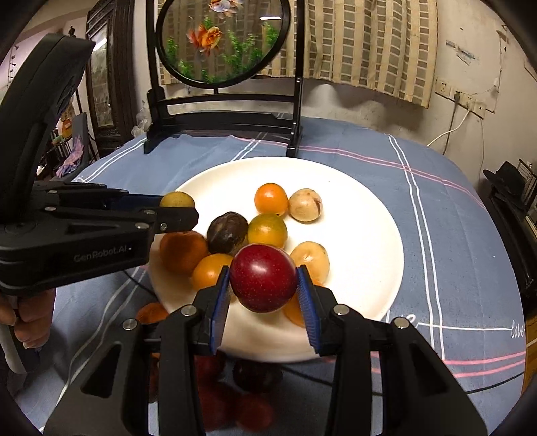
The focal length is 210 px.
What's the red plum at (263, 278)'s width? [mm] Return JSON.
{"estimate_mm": 36}
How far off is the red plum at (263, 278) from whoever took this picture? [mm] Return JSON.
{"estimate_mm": 97}
